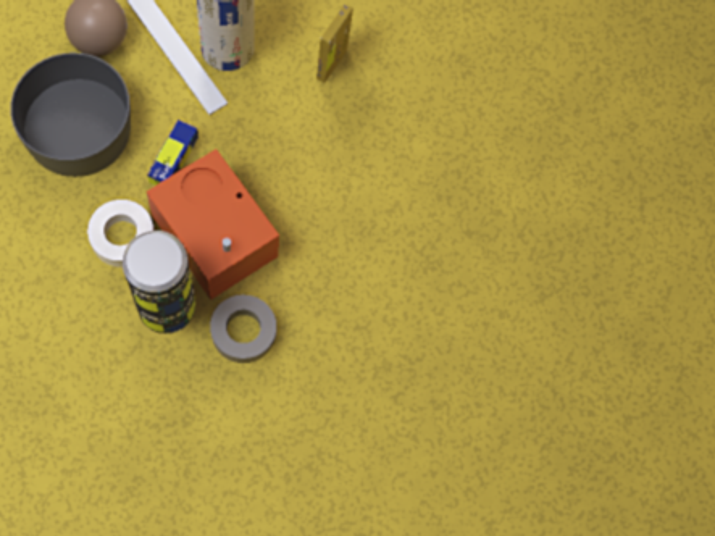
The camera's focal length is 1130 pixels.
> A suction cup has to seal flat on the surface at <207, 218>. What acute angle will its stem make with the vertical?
approx. 0 deg
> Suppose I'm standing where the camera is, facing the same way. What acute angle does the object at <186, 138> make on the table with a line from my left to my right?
approx. 65 deg
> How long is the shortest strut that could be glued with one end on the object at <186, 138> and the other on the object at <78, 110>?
approx. 35 mm
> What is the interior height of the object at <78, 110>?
approx. 43 mm
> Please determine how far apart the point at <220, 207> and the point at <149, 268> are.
approx. 126 mm
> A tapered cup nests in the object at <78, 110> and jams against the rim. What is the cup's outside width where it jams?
approx. 108 mm
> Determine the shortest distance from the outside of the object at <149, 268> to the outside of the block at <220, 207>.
approx. 11 mm
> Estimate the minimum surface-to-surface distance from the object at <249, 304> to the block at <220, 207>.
approx. 13 mm
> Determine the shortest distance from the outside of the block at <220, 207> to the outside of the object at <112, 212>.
approx. 5 mm
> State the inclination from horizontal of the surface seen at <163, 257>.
approx. 0 deg
